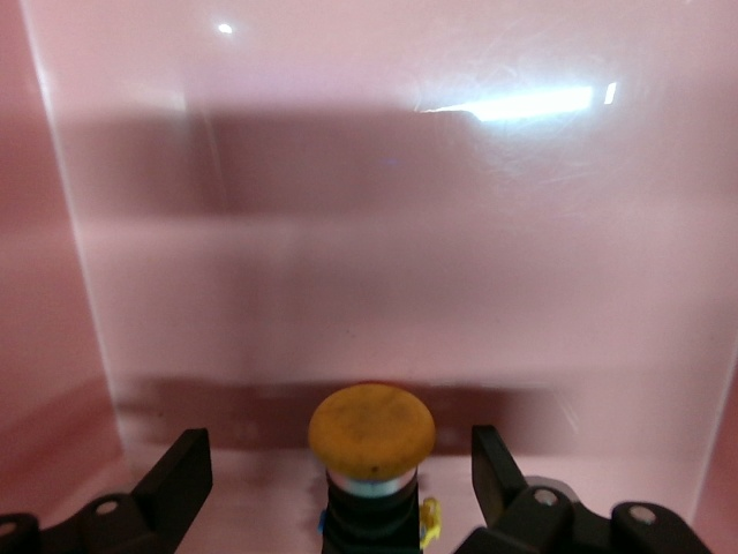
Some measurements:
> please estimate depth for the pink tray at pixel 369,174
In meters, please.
It's about 0.136m away.
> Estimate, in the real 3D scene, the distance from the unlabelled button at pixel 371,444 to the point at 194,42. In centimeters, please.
Best guess: 12.9cm.
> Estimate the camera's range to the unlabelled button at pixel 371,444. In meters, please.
The depth is 0.134m.
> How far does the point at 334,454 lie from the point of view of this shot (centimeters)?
13.4cm, roughly.
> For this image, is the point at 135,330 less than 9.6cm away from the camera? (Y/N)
N
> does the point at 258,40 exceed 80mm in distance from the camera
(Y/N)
Y
